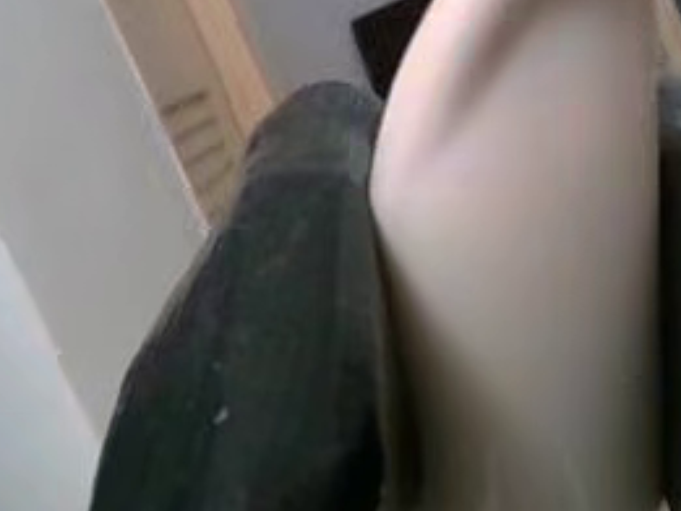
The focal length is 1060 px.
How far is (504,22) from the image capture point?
0.06 meters

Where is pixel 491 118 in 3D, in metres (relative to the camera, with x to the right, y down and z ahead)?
(0.009, -0.008, 0.063)

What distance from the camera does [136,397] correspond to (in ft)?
0.20

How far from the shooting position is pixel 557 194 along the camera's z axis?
0.214 feet

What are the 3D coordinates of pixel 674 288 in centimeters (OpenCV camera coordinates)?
(2.2, 0.2, 7.0)

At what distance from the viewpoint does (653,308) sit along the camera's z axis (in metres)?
0.07

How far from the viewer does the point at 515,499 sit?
7.7cm

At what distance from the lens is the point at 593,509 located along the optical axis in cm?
7.8

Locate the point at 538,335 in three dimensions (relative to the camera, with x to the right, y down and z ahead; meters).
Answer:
(0.013, 0.005, 0.070)

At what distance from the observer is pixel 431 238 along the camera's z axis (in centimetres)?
6.8

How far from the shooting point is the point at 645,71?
6.5cm

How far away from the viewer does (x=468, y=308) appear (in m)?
0.07
